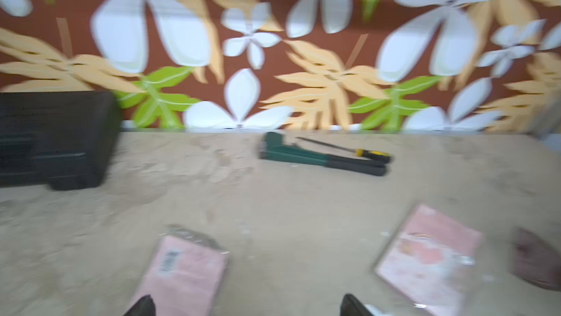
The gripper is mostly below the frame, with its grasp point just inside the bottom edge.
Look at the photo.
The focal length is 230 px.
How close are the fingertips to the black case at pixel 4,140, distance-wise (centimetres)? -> roughly 39.8 cm
